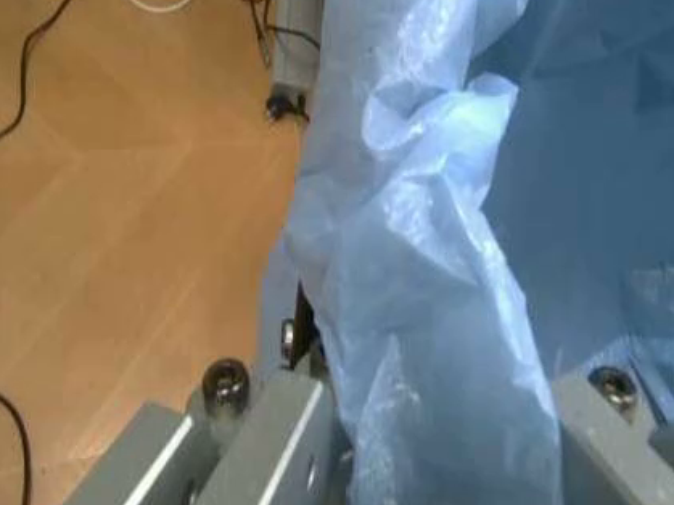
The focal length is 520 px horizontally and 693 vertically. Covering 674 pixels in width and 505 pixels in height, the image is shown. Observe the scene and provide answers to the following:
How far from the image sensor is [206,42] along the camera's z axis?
1047mm

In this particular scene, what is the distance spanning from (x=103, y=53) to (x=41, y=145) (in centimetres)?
18.3

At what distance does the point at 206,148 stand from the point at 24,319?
1.188ft

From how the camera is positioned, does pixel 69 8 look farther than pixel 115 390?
Yes

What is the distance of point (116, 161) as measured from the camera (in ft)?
3.028

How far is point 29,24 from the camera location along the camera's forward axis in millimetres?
984

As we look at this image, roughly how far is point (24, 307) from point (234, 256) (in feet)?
1.065

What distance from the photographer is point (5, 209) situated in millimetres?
857

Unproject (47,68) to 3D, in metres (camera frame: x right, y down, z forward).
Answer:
(-0.535, -0.257, 0.961)

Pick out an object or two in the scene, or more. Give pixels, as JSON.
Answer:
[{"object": "trash bin", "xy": [475, 245]}]

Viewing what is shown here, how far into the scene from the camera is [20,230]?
85.0 centimetres

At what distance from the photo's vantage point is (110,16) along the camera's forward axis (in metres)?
1.023

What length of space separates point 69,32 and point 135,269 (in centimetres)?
40.5

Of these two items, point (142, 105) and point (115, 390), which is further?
point (142, 105)

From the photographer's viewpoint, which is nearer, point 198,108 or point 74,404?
point 74,404

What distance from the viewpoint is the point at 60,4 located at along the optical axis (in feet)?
3.327

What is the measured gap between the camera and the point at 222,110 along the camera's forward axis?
1.000 m

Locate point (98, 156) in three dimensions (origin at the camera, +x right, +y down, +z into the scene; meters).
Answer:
(-0.418, -0.128, 0.920)
